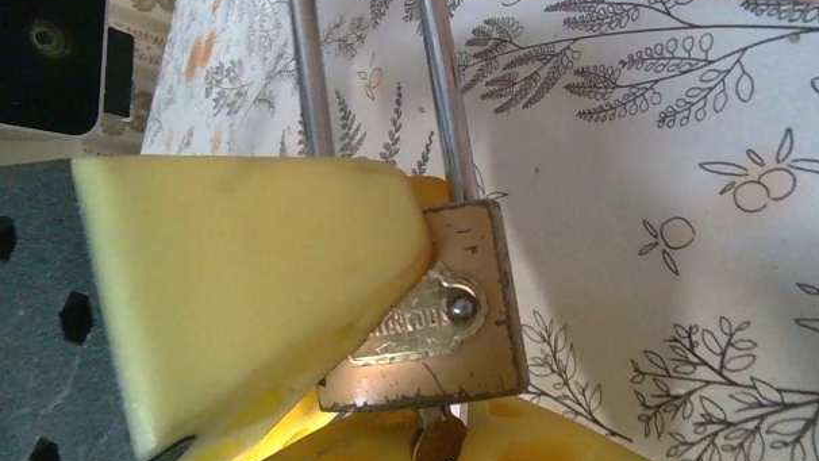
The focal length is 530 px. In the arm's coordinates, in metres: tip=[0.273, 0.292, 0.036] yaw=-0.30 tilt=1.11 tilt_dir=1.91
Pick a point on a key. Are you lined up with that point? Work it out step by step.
Key: pixel (435, 453)
Spot straight below the gripper: (527, 416)
Offset right in the picture ~ 0.015 m (measured parallel to the ground, though from here the point appears left of the landing spot)
Offset up in the picture ~ -0.005 m
Picture right, in the arm's axes = (cos(yaw), sin(yaw)) = (cos(-0.30), sin(-0.30)) = (0.955, -0.296)
Picture up, in the arm's axes = (-sin(yaw), cos(yaw)) = (0.296, 0.955)
Move = offset right * picture right + offset up * picture up = 0.015 * (0.955, -0.296) + (-0.005) * (0.296, 0.955) = (0.013, -0.009) m
Goal = tip + move = (0.273, 0.292) + (0.013, -0.009) = (0.286, 0.283) m
Length of the move = sqrt(0.013**2 + (-0.009)**2) = 0.016 m
Lined up (within 0.02 m)? 0.016 < 0.02, so yes
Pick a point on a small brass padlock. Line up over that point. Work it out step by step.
Small brass padlock: pixel (439, 306)
Spot straight below the gripper: (527, 416)
Offset right in the picture ~ 0.024 m (measured parallel to the ground, though from here the point appears left of the landing spot)
Offset up in the picture ~ 0.014 m
Picture right, in the arm's axes = (cos(yaw), sin(yaw)) = (cos(-0.30), sin(-0.30)) = (0.955, -0.296)
Picture up, in the arm's axes = (-sin(yaw), cos(yaw)) = (0.296, 0.955)
Move = offset right * picture right + offset up * picture up = 0.024 * (0.955, -0.296) + 0.014 * (0.296, 0.955) = (0.027, 0.006) m
Goal = tip + move = (0.273, 0.292) + (0.027, 0.006) = (0.300, 0.298) m
Length of the move = sqrt(0.027**2 + 0.006**2) = 0.028 m
Lined up to begin with (within 0.02 m)? 0.028 >= 0.02, so no
